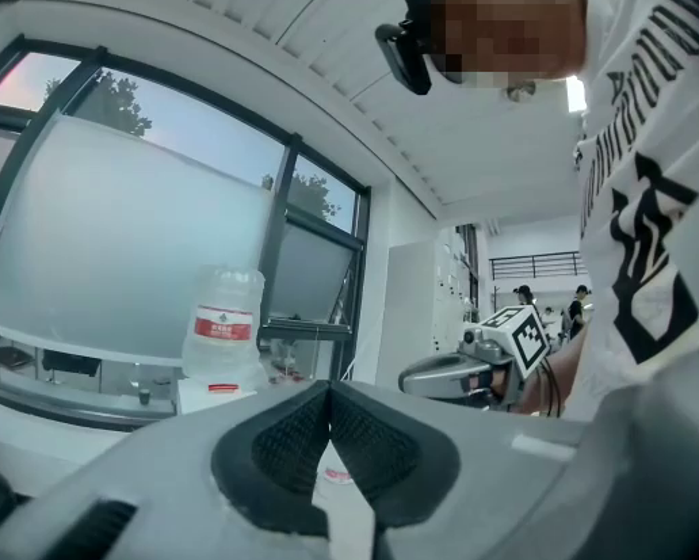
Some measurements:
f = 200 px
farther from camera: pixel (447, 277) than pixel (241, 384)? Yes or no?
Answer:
yes
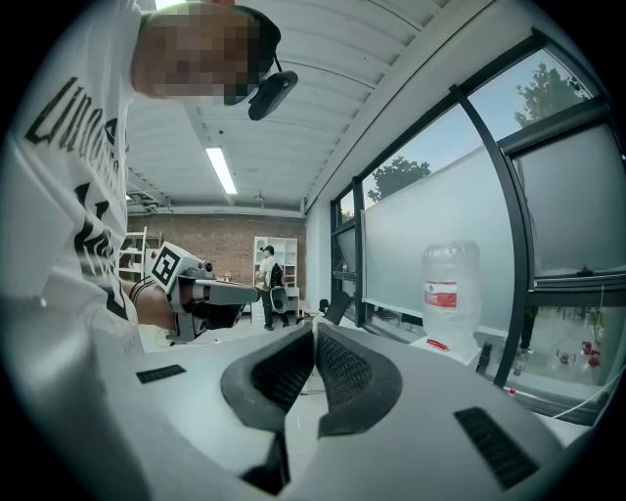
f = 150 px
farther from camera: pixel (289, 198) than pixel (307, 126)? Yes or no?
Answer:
yes
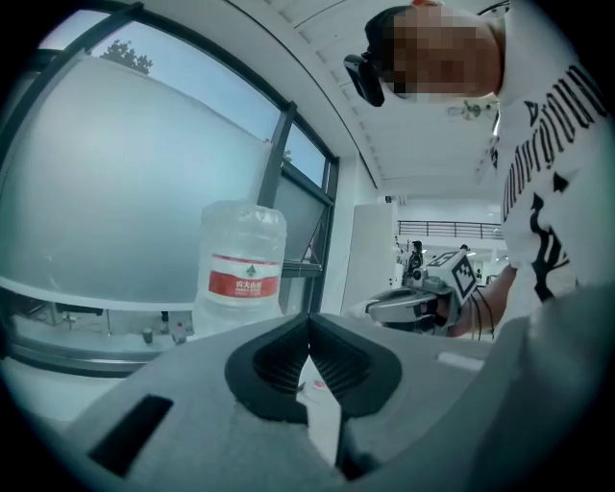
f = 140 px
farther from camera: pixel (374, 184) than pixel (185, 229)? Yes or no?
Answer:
yes
